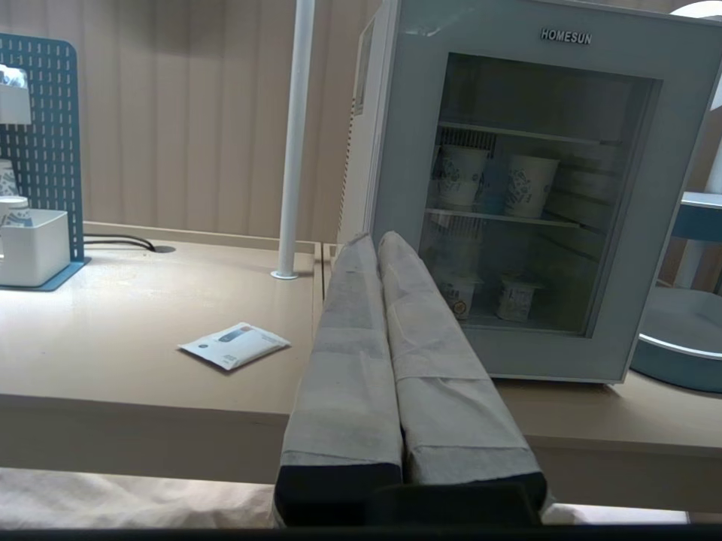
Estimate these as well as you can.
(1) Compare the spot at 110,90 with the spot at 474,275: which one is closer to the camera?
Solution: spot at 474,275
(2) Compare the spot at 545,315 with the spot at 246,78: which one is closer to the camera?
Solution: spot at 545,315
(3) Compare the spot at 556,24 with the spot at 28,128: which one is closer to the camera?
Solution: spot at 556,24
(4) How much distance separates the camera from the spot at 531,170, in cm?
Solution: 72.7
